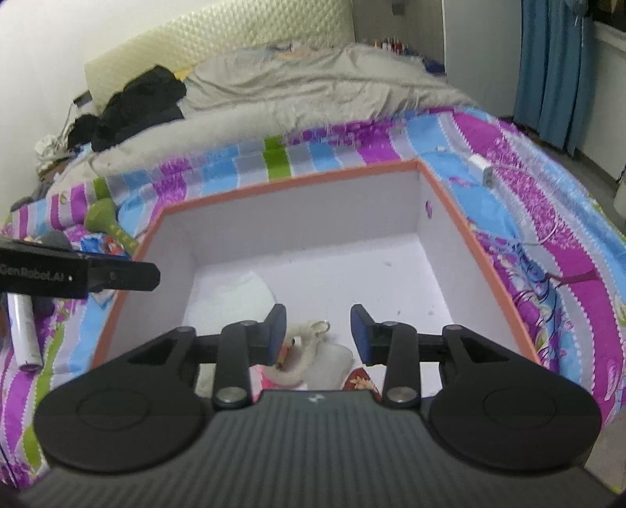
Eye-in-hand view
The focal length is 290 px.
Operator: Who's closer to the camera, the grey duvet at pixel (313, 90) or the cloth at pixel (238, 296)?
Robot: the cloth
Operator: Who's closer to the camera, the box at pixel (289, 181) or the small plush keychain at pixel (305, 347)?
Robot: the small plush keychain
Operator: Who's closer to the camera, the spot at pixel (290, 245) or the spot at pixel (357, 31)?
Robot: the spot at pixel (290, 245)
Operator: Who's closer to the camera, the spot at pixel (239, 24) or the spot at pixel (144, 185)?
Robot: the spot at pixel (144, 185)
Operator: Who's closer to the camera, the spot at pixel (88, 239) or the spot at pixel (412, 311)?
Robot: the spot at pixel (412, 311)
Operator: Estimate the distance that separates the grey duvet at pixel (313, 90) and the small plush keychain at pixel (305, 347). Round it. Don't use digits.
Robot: twenty-seven inches
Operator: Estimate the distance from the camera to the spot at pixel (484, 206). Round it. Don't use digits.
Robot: sixteen inches
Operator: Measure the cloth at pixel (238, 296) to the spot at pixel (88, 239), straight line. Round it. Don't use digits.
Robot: thirteen inches
